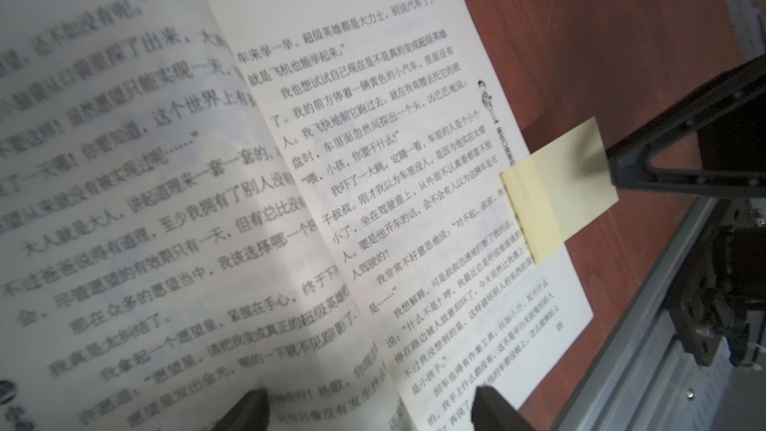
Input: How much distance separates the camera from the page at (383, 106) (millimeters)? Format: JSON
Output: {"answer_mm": 130}
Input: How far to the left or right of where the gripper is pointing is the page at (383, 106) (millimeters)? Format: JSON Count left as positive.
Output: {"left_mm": -4}
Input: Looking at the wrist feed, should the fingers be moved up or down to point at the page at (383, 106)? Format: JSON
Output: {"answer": "up"}
